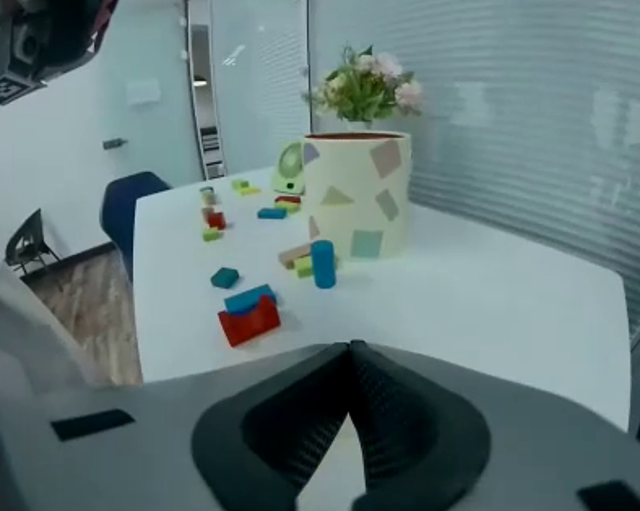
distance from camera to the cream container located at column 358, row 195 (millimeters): 329
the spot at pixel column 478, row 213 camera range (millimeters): 491
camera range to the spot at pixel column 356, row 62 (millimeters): 397
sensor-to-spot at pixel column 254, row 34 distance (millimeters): 895
